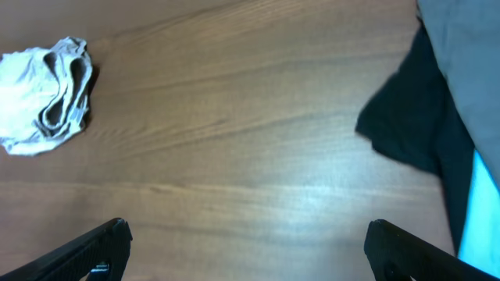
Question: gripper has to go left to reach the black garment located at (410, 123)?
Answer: no

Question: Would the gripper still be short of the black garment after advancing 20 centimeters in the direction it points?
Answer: yes

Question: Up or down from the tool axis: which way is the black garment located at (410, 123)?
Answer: down

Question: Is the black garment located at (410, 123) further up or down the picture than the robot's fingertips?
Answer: up

